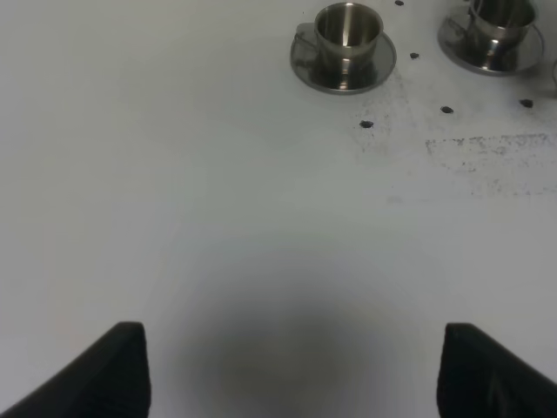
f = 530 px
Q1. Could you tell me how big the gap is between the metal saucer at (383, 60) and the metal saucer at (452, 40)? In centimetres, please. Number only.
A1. 4

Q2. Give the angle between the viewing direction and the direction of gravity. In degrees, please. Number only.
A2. 32

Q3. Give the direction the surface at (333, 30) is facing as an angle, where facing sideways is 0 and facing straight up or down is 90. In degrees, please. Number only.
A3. 41

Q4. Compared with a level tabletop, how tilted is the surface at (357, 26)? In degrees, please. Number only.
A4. 50

